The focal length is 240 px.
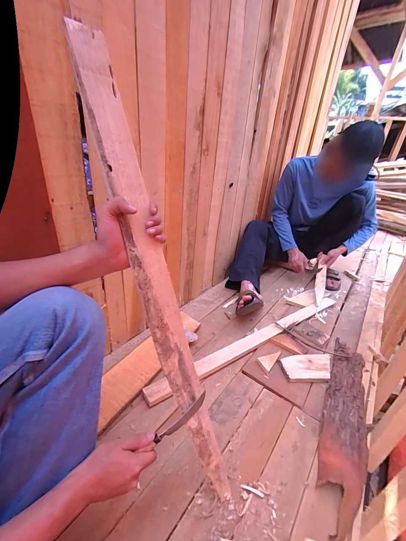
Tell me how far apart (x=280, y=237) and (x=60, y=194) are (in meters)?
1.12

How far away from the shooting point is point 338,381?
723 millimetres

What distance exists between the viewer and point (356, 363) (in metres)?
0.79

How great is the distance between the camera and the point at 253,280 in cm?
113.1

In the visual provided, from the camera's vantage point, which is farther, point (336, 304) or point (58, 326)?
point (336, 304)

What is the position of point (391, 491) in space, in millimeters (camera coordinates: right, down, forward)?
(323, 378, 404)

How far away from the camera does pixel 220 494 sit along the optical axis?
0.48 metres

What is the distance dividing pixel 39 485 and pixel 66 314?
0.24 metres

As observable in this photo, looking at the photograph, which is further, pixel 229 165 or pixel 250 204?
pixel 250 204

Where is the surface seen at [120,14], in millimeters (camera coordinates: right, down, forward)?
(-173, -536, 495)

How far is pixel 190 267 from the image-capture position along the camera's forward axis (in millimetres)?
1018

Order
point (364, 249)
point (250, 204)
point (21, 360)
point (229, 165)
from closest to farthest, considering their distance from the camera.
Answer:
1. point (21, 360)
2. point (229, 165)
3. point (250, 204)
4. point (364, 249)

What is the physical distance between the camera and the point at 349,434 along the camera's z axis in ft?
1.87

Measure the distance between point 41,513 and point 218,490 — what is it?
32.3cm

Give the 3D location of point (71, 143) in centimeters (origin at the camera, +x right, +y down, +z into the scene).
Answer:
(-27.5, -26.6, 49.6)

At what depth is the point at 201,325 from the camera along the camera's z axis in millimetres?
913

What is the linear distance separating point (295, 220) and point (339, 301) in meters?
0.51

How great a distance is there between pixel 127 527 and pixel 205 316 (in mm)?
630

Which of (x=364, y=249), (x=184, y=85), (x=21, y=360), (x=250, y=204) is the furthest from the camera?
(x=364, y=249)

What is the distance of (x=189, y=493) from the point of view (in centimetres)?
48.9

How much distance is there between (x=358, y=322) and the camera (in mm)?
1036

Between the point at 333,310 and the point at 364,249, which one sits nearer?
the point at 333,310

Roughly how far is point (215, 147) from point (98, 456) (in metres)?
0.91
